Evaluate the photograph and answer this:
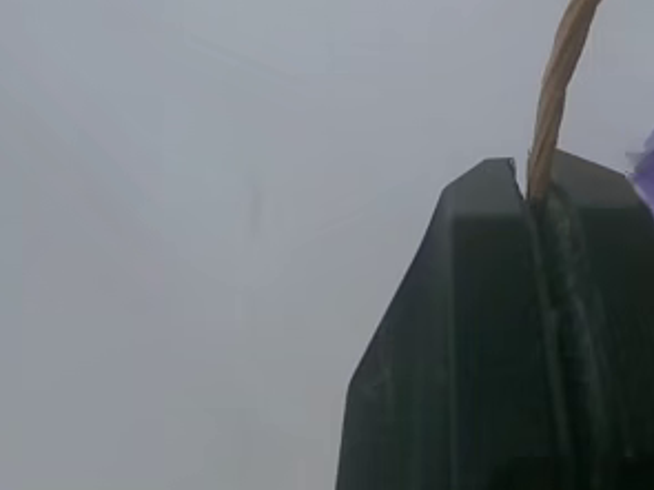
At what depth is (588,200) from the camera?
77 millimetres

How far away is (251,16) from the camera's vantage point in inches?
31.08

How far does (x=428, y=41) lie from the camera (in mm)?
804

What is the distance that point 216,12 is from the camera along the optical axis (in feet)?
2.591

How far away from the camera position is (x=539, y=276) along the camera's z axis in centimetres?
7.1
